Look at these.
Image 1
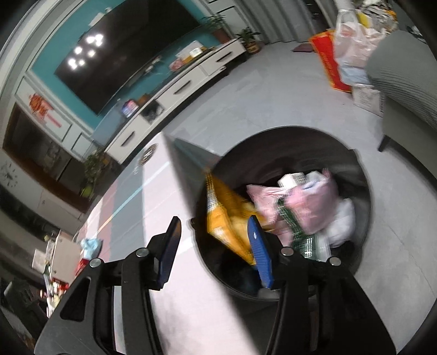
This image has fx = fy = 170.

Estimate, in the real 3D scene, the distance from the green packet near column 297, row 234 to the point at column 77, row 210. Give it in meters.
Close to 3.36m.

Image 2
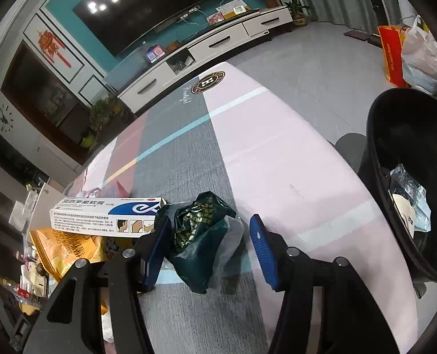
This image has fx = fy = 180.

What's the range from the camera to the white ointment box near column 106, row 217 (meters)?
Around 0.14m.

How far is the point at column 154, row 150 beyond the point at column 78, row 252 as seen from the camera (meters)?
Something like 0.15m.

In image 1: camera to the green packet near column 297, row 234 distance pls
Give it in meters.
Roughly 0.19m from the viewpoint.

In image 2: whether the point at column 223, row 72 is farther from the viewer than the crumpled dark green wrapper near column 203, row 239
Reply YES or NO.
YES

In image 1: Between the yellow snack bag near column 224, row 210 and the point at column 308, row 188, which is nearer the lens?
It's the point at column 308, row 188.

